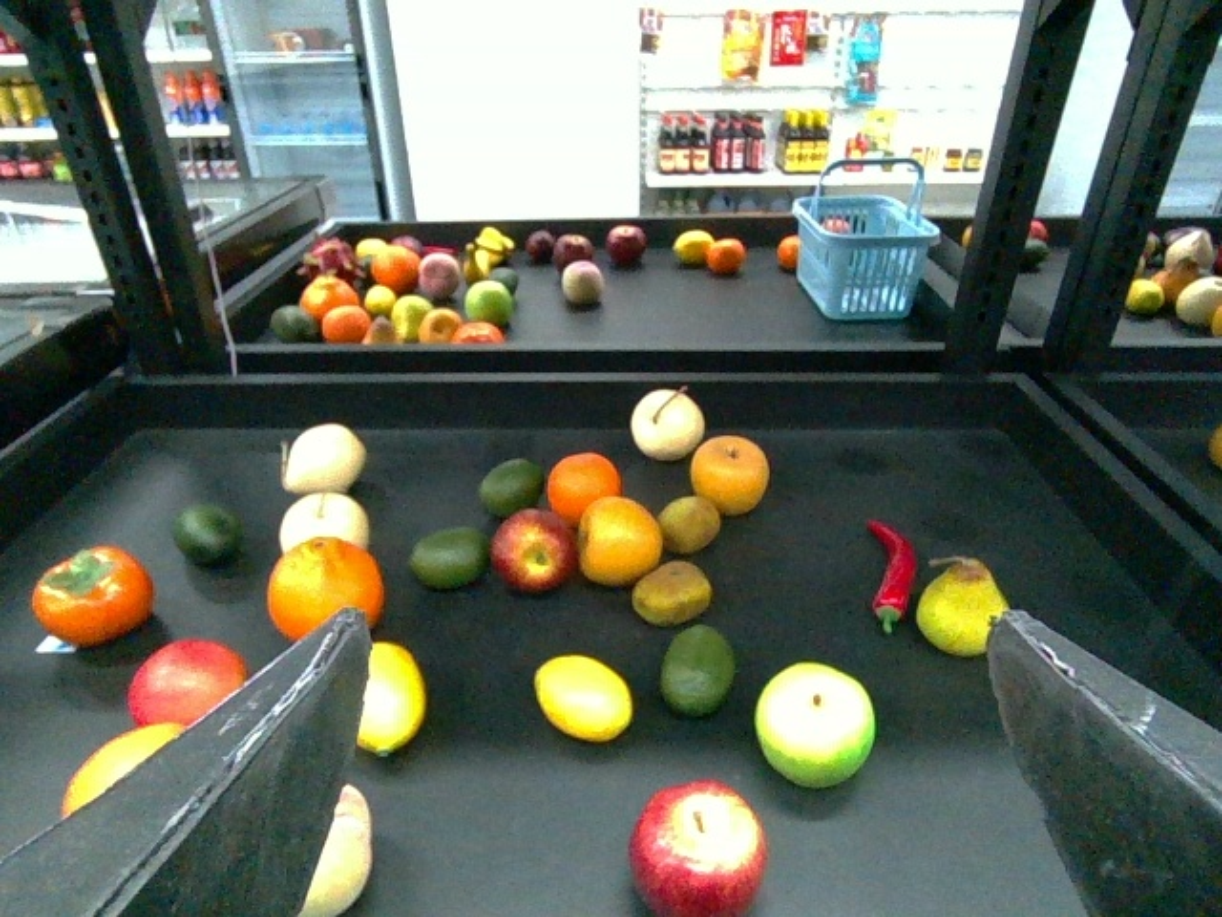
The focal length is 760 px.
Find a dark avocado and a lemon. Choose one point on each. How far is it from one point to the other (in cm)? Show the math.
Dark avocado: at (699, 667), depth ≈ 58.6 cm
Lemon: at (585, 700), depth ≈ 56.3 cm
Difference across the image ≈ 8.9 cm
Depth difference = 58.6 - 56.3 = 2.3 cm
Total distance = sqrt(difference across the image^2 + depth difference^2) = sqrt(8.9^2 + 2.3^2) = 9.2 cm
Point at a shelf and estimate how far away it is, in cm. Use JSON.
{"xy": [821, 476], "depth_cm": 88.7}
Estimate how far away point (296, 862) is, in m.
0.084
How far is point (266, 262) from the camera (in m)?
1.464
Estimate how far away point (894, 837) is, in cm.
50.8
